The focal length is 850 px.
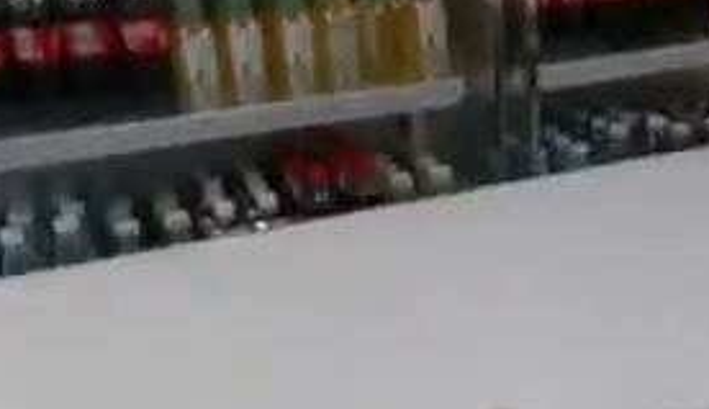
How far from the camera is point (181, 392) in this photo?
0.372 meters

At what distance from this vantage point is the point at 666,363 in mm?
349

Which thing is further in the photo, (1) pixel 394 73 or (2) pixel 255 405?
(1) pixel 394 73

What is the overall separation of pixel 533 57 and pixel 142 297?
36.87 inches

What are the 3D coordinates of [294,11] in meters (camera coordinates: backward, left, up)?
(-1.292, 0.085, 0.283)

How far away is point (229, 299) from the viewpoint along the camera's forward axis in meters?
0.459

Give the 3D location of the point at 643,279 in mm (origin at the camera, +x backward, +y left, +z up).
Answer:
(-433, -153, -39)

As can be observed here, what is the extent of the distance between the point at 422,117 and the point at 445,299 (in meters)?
1.150

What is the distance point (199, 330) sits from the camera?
0.429 metres

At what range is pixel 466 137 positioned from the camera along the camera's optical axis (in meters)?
1.431

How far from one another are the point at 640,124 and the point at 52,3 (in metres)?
0.985

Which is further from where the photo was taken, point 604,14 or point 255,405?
point 604,14

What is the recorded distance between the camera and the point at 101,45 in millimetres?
1221

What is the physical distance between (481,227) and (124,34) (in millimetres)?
850

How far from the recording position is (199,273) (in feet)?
1.637

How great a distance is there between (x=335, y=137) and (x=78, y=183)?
1.433ft

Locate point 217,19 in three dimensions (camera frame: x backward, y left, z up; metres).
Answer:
(-1.284, 0.195, 0.267)

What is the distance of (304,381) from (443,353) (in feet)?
0.208

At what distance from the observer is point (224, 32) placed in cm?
126.8

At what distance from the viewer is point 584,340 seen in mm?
376
